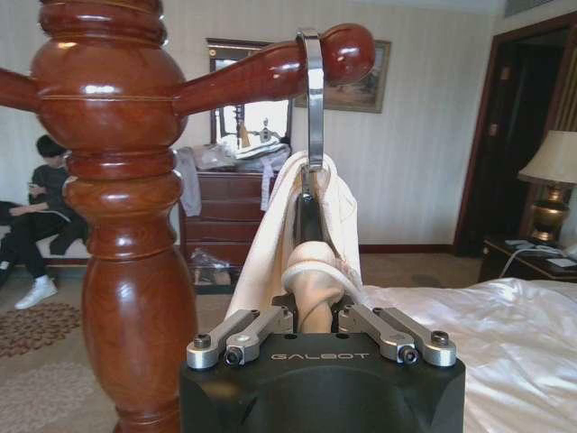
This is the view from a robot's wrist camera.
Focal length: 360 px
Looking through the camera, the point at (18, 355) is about 1.95 m away.
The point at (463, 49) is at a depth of 3.23 m.
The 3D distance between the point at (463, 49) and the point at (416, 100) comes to 0.61 m.
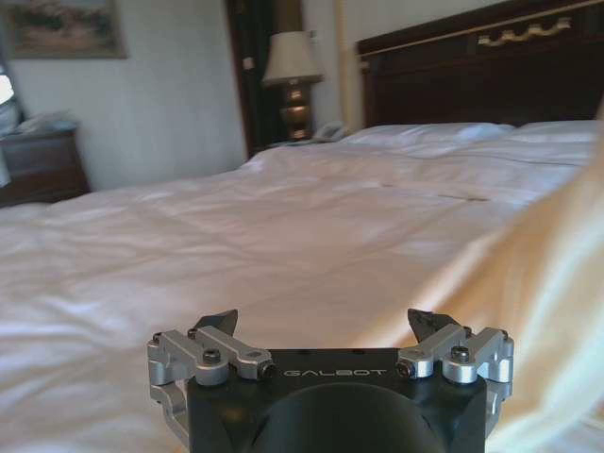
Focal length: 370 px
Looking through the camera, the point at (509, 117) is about 1.77 m away.
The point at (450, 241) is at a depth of 0.67 m.
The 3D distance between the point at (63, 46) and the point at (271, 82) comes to 1.69 m.
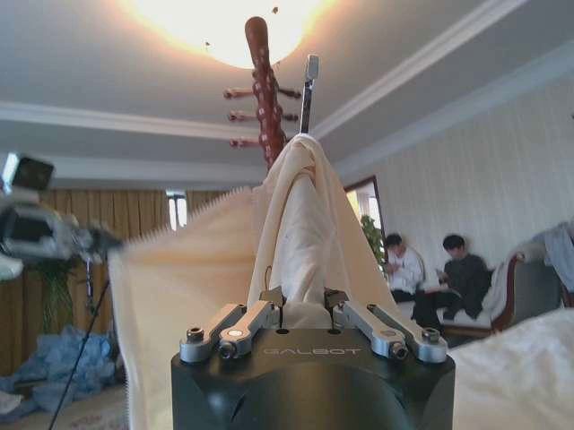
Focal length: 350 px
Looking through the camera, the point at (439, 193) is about 4.06 m away.
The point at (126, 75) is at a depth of 2.83 m.
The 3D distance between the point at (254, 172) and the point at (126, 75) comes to 2.56 m.
